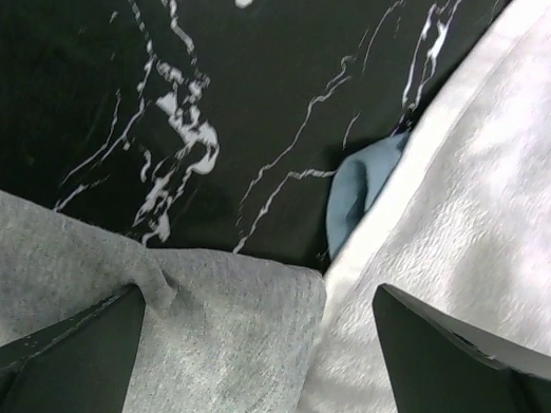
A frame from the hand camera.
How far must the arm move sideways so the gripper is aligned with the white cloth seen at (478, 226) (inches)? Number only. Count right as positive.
+3.9
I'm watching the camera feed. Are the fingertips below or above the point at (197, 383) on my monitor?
above
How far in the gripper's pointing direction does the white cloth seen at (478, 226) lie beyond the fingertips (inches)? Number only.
1.6
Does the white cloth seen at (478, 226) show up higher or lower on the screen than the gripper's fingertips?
higher
